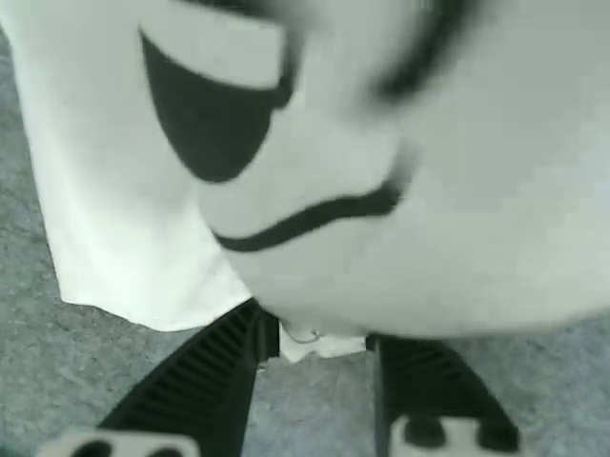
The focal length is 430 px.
**What's the depth of pixel column 530, row 434 in this frame (mm)? Leave out the unit.**
208

**Let me know the depth of pixel column 12, row 422. Answer in mm. Leave out the unit.**
196

**What distance separates pixel column 42, row 72 from the camera (mm)? Leave out the unit.**
132

**Pixel column 265, row 427: how much farther than pixel column 30, row 120 (mm)? Leave out the unit.**
62

**How far is pixel column 30, row 120 from pixel column 31, row 152 (mm)? Leave out the unit.**
12

**Estimate depth: pixel column 93, row 310. Answer in mm. Leave out the unit.**
172

**Tell me the distance between pixel column 265, row 427 and pixel column 42, row 72. Answer in mm. Leave out the unit.**
169

**Guess how far pixel column 31, row 152 is from the lens. Answer in mm. Leave out the unit.**
146

